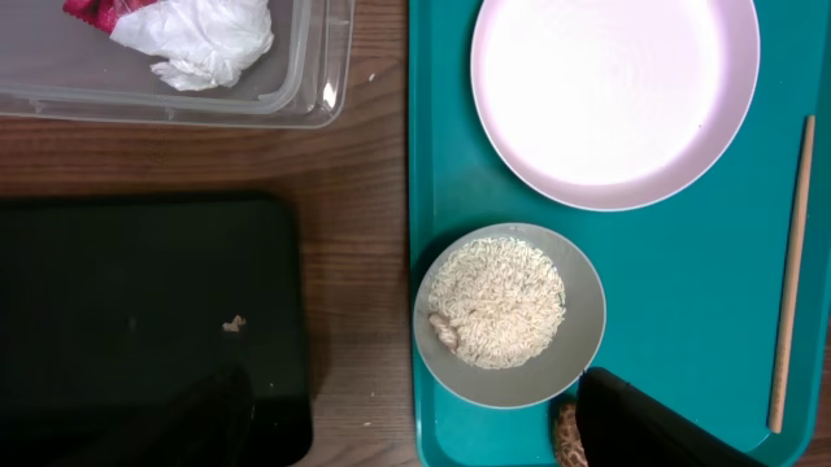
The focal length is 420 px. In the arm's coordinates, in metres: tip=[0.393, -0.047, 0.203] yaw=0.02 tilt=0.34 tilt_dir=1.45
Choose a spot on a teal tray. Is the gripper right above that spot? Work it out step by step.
Teal tray: pixel (684, 253)
Spot straight below the gripper: (401, 246)
Error right in the image ≈ 0.209 m
Error up in the image ≈ -0.004 m
Image right, in the arm's axes = (cos(yaw), sin(yaw)) = (cos(0.02), sin(0.02)) = (1.000, 0.020)
Image up, in the arm's axes = (-sin(yaw), cos(yaw)) = (-0.020, 1.000)
Move = error right × image right + error up × image up = 0.209 × (1.000, 0.020) + (-0.004) × (-0.020, 1.000) = (0.209, 0.000) m
New position = tip + move = (0.393, -0.047) + (0.209, 0.000) = (0.602, -0.047) m
Length of the move = √(0.209² + 0.000²) = 0.209 m
Lined up (within 0.02 m)? 0.209 ≥ 0.02, so no
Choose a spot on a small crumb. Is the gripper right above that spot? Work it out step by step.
Small crumb: pixel (231, 326)
Spot straight below the gripper: (401, 246)
Error right in the image ≈ -0.120 m
Error up in the image ≈ -0.058 m
Image right, in the arm's axes = (cos(yaw), sin(yaw)) = (cos(0.02), sin(0.02)) = (1.000, 0.020)
Image up, in the arm's axes = (-sin(yaw), cos(yaw)) = (-0.020, 1.000)
Move = error right × image right + error up × image up = -0.120 × (1.000, 0.020) + (-0.058) × (-0.020, 1.000) = (-0.119, -0.060) m
New position = tip + move = (0.393, -0.047) + (-0.119, -0.060) = (0.274, -0.107) m
Length of the move = √((-0.119)² + (-0.060)²) = 0.133 m
Lined up (within 0.02 m)? 0.133 ≥ 0.02, so no
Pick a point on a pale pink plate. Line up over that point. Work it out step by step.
Pale pink plate: pixel (616, 79)
Spot straight below the gripper: (401, 246)
Error right in the image ≈ 0.145 m
Error up in the image ≈ 0.116 m
Image right, in the arm's axes = (cos(yaw), sin(yaw)) = (cos(0.02), sin(0.02)) = (1.000, 0.020)
Image up, in the arm's axes = (-sin(yaw), cos(yaw)) = (-0.020, 1.000)
Move = error right × image right + error up × image up = 0.145 × (1.000, 0.020) + 0.116 × (-0.020, 1.000) = (0.143, 0.119) m
New position = tip + move = (0.393, -0.047) + (0.143, 0.119) = (0.536, 0.072) m
Length of the move = √(0.143² + 0.119²) = 0.186 m
Lined up before the move (within 0.02 m)? 0.186 ≥ 0.02, so no
